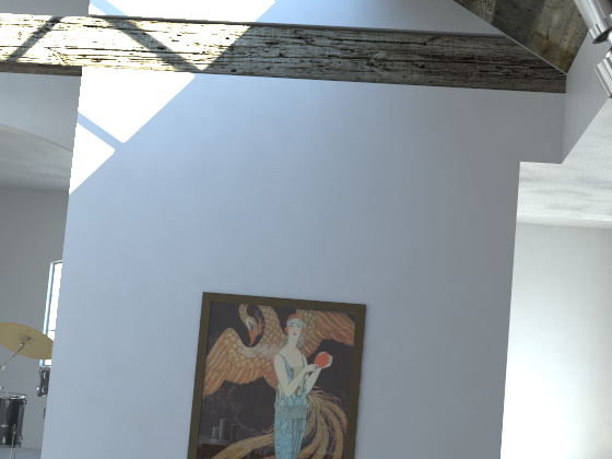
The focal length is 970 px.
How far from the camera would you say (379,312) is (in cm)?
426

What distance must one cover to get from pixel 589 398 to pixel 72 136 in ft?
21.9

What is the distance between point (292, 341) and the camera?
4.29 meters

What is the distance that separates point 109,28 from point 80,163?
66 centimetres

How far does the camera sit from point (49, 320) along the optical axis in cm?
1121

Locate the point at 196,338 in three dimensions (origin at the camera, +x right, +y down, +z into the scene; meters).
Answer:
(-0.49, 0.49, 4.34)

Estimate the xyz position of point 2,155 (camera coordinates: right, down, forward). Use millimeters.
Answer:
(-2860, -693, 9263)

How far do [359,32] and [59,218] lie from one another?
7476 mm

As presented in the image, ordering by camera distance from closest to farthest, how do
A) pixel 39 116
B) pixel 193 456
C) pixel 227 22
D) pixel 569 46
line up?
1. pixel 569 46
2. pixel 193 456
3. pixel 227 22
4. pixel 39 116

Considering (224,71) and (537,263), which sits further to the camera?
(537,263)

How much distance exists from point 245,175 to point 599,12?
7.31 feet

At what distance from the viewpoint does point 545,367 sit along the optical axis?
34.0ft

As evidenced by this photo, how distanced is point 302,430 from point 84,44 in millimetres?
2058

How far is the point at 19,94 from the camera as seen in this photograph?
19.6 feet

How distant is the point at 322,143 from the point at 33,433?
7752 mm

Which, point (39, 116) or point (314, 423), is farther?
point (39, 116)

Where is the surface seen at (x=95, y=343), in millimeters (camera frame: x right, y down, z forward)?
(-951, 518, 4396)

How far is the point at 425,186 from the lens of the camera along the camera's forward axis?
14.2ft

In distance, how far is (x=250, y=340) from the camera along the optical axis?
14.1ft

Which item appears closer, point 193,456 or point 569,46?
point 569,46

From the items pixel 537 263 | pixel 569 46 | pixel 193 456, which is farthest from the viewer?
pixel 537 263

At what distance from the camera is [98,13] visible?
15.1ft

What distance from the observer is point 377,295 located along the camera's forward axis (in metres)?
4.28
